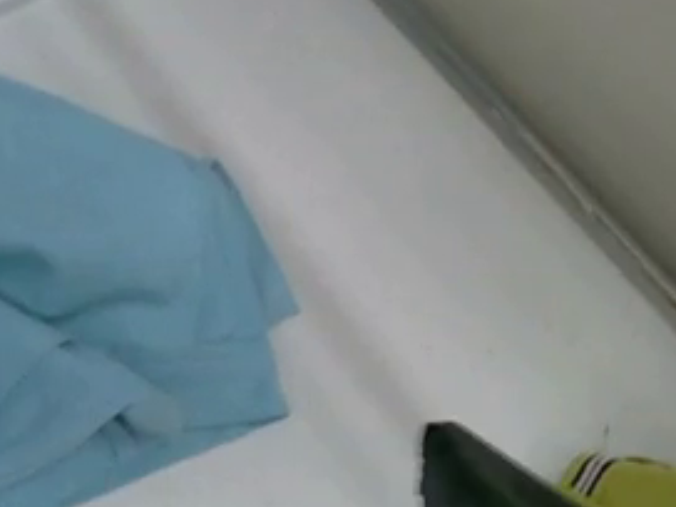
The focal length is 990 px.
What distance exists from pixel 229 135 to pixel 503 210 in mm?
216

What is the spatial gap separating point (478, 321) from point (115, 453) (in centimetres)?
27.8

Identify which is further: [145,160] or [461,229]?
[461,229]

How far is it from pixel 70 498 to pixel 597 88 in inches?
19.77

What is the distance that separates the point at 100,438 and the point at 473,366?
263 mm

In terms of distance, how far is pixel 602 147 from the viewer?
80.4cm

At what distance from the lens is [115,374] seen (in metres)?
0.509

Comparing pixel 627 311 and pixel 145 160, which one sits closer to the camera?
pixel 145 160

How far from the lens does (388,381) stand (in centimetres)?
64.0

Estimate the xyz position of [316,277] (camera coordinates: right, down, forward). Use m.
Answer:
(-0.015, 0.016, 0.659)

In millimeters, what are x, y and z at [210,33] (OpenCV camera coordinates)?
(-95, -162, 731)

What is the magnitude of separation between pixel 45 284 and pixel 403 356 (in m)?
0.247

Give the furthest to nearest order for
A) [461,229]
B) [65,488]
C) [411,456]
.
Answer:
[461,229] > [411,456] > [65,488]

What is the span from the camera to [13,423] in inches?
19.12

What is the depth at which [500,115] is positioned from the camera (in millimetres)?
813

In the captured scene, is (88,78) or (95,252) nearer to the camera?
(95,252)

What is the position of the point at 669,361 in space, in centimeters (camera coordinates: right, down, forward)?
(24.2, 8.1, 74.8)

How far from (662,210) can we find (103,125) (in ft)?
1.476

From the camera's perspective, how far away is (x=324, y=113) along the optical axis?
2.416 ft

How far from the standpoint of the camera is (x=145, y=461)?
54.6 centimetres

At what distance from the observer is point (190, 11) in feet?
2.408

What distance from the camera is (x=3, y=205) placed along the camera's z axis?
50.5cm

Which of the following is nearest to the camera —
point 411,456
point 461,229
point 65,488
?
point 65,488
